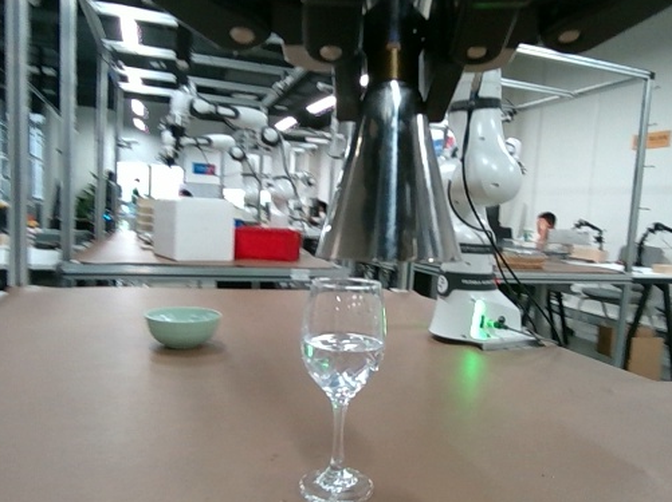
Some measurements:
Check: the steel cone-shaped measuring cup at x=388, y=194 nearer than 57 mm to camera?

No

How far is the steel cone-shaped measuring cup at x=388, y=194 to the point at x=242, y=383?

689 mm

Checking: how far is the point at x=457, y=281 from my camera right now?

1073 mm

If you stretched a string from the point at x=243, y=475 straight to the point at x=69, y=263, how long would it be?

1865 mm

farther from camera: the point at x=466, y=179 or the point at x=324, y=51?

The point at x=466, y=179

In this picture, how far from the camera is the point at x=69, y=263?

2087 mm

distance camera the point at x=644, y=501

470 mm

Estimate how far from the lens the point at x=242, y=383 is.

767 mm

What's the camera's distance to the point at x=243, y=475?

497 mm

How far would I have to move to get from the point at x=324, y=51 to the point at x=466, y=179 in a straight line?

935 mm

